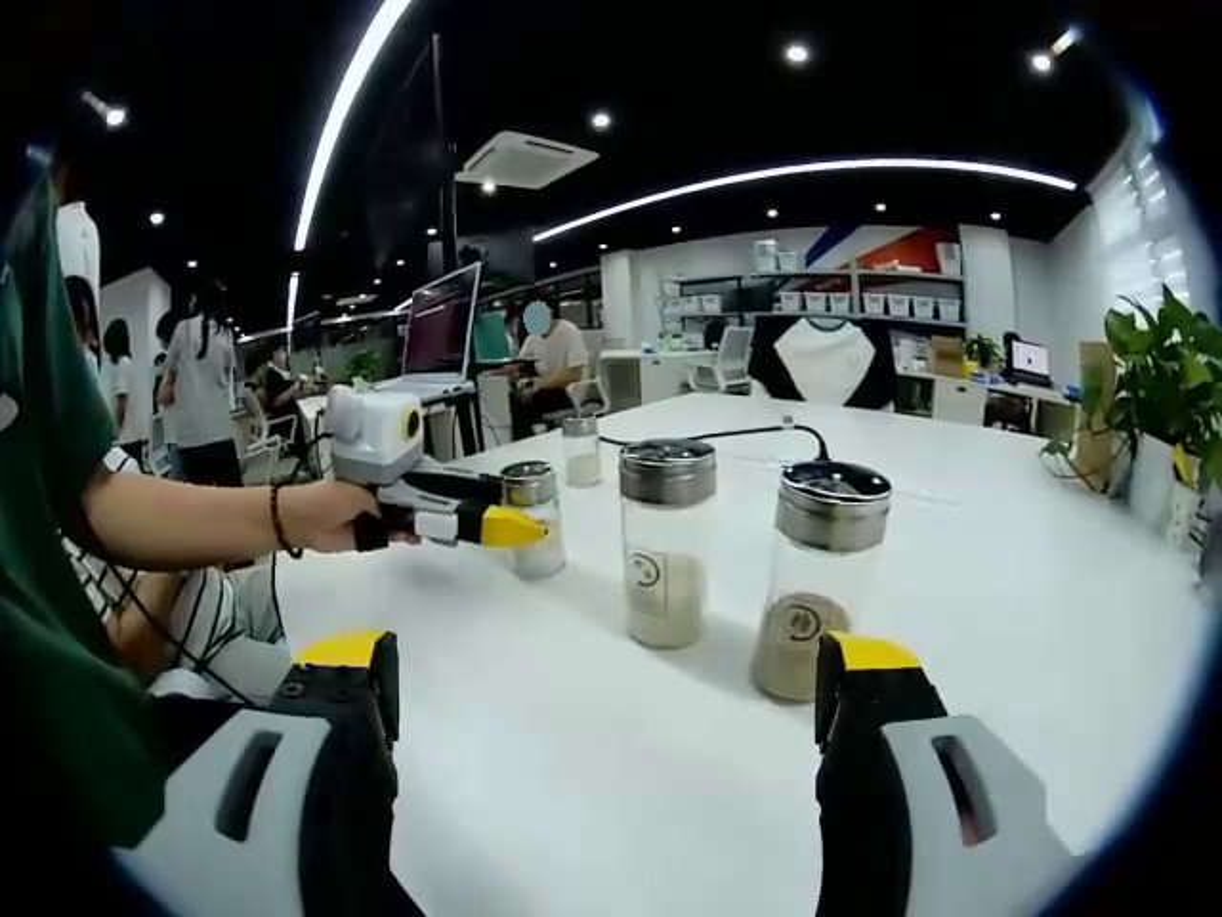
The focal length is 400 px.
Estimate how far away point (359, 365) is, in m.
2.637
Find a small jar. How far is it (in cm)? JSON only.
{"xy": [669, 476], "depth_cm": 19.8}
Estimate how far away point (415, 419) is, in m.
0.293
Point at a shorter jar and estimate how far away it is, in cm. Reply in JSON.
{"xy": [579, 430], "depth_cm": 49.0}
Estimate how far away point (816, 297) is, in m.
4.283
